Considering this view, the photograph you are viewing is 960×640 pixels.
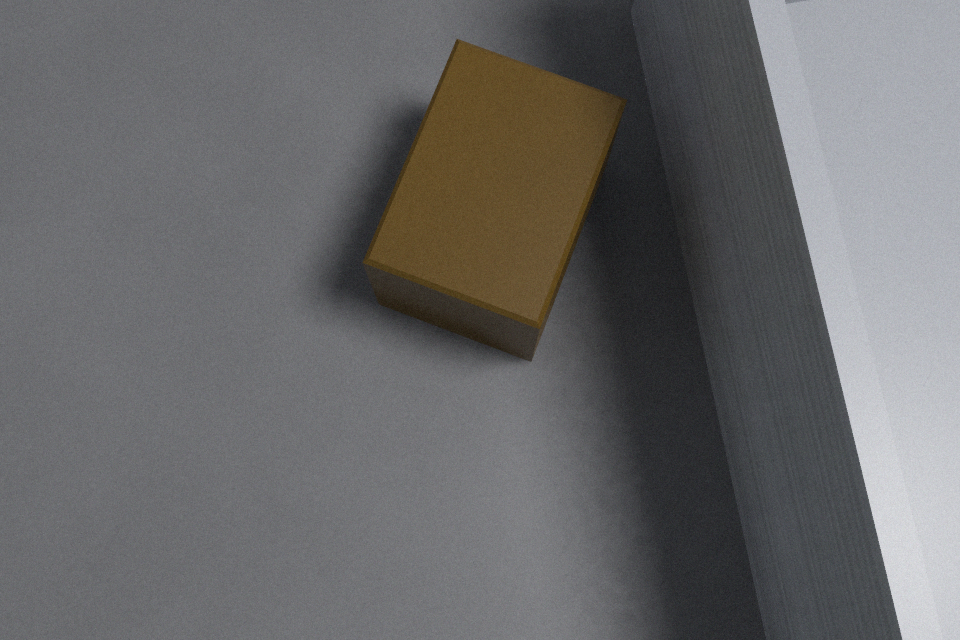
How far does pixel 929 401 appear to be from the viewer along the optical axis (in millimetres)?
224

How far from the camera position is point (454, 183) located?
0.657 feet

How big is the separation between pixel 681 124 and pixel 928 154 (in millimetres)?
58

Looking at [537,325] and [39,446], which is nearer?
[537,325]

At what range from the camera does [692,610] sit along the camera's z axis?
218 millimetres

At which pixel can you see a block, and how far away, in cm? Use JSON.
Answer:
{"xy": [492, 199], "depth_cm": 20.0}

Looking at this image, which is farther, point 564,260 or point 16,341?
point 16,341

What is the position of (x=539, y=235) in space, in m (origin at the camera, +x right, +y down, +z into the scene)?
(0.010, -0.015, 0.198)

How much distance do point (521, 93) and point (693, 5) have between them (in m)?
0.033

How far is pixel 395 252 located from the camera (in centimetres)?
19.8

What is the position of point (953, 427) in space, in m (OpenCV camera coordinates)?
(0.093, 0.021, 0.223)

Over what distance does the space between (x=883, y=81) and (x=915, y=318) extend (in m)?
0.051

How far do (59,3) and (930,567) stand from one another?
21.4 centimetres

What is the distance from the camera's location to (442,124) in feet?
0.665

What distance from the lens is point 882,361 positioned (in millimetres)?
225

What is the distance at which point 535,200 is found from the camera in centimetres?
20.0

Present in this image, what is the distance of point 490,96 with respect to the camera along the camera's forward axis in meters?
0.204

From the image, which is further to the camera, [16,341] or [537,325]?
[16,341]
